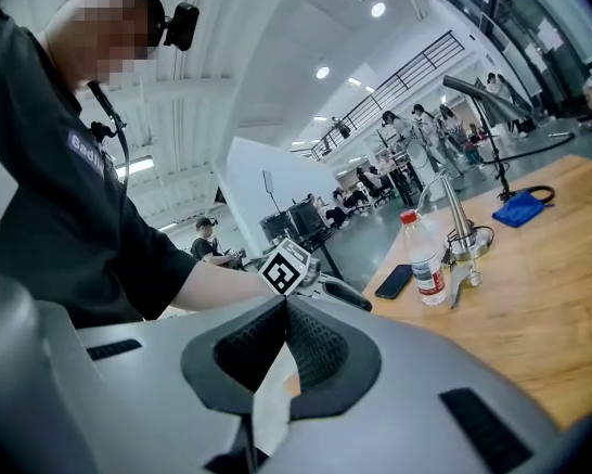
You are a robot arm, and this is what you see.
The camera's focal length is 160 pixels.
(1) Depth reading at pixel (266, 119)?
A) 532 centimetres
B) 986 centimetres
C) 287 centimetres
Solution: C
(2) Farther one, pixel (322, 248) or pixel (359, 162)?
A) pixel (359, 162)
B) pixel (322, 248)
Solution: A
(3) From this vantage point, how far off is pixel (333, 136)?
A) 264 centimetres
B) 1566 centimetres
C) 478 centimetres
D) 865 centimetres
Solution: C
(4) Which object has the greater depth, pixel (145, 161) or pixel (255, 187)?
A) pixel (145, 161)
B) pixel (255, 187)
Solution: B
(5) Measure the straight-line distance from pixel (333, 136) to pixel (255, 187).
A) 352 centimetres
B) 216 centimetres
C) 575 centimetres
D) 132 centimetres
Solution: A
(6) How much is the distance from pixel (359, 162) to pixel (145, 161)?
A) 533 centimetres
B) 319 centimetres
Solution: A
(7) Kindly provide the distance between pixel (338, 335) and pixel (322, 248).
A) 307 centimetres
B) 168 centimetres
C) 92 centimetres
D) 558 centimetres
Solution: B
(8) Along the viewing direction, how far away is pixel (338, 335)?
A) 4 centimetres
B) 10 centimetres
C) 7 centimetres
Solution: C
